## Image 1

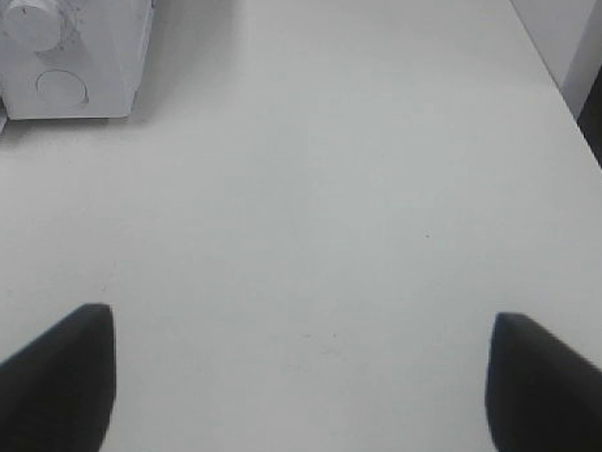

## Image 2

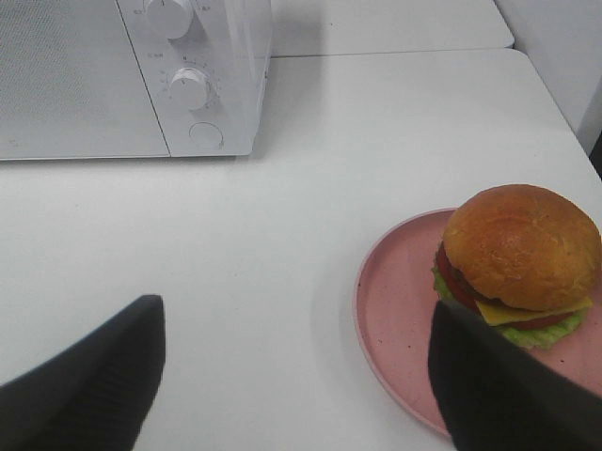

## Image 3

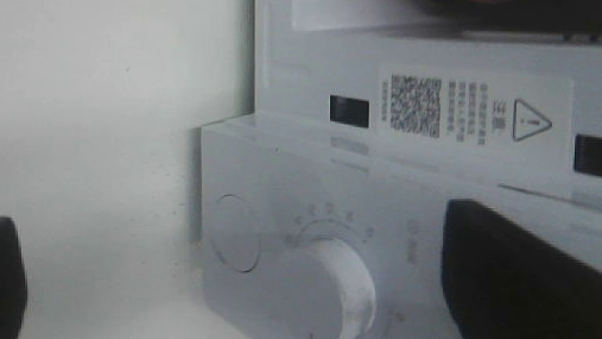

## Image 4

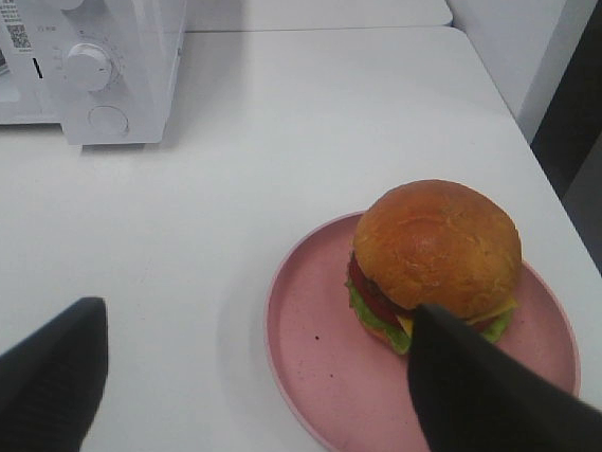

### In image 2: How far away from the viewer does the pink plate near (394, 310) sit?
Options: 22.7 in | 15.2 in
15.2 in

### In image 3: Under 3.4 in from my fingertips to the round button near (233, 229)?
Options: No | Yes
No

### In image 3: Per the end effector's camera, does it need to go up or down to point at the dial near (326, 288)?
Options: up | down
down

